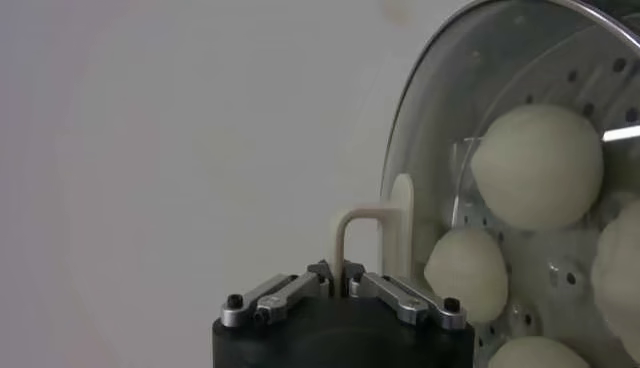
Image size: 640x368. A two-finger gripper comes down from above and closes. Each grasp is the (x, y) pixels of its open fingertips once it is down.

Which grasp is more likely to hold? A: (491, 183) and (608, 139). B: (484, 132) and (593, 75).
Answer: A

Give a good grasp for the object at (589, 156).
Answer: [[531, 95], [540, 238]]

